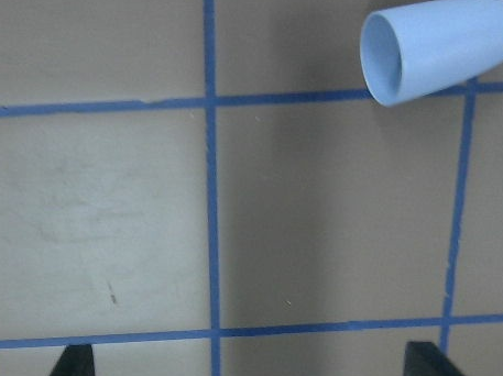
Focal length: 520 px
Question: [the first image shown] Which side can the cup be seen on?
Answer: Right.

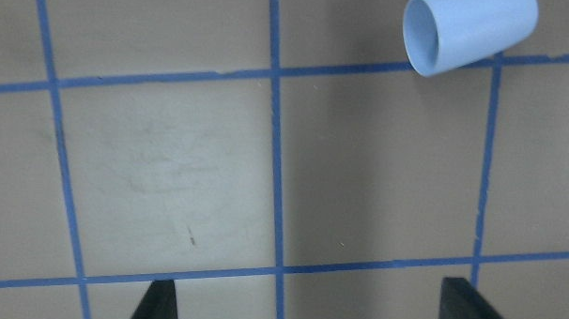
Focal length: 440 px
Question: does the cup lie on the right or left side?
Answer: Right.

